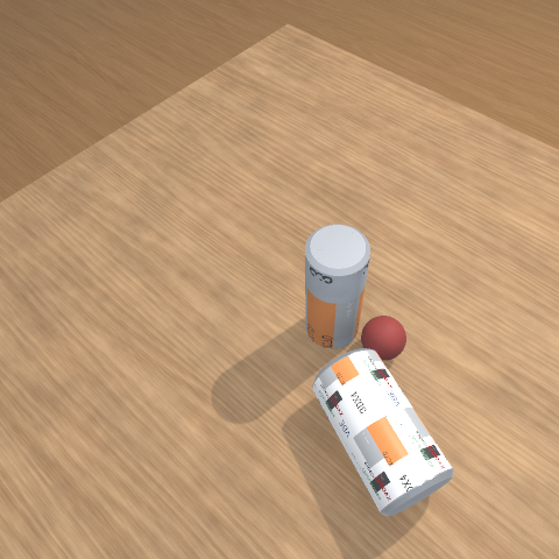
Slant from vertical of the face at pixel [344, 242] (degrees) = 90
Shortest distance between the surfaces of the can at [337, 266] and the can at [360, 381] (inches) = 1.2
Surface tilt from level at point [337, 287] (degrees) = 90
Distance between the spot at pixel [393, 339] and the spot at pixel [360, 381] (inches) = 2.7
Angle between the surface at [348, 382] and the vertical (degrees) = 71
